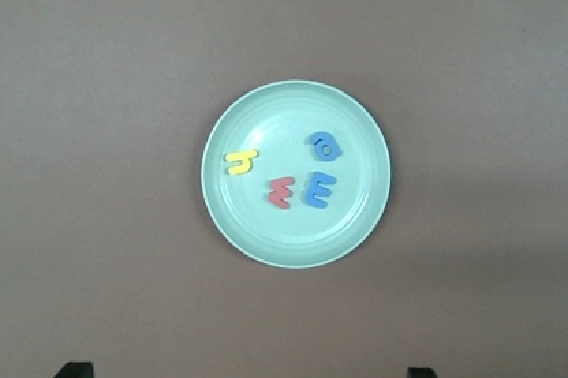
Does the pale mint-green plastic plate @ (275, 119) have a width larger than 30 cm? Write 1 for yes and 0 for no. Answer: 0
